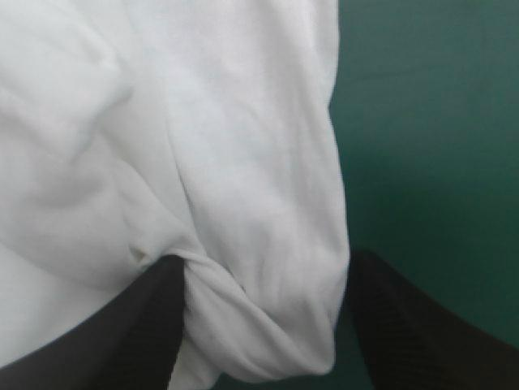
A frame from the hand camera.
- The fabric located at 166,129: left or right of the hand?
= left
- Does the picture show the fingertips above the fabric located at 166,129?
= no
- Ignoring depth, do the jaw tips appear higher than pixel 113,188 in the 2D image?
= no
